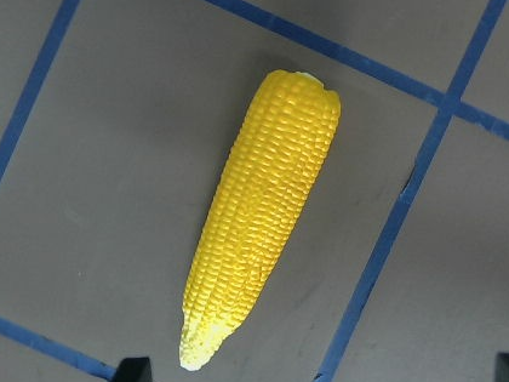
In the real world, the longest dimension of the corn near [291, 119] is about 7 in.
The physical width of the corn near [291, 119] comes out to 2 in.
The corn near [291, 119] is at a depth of 12 in.
